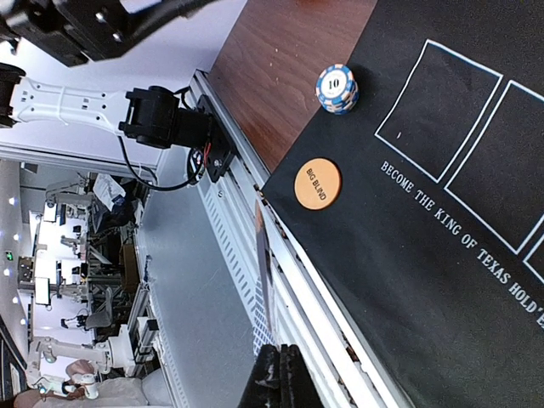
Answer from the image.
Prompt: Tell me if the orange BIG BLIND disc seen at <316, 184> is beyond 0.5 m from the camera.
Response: No.

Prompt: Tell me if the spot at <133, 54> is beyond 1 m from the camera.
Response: No.

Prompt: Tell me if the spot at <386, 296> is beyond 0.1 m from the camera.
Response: Yes.

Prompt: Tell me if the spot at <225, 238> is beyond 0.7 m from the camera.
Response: No.

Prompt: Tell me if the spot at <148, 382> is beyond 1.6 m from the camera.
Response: No.

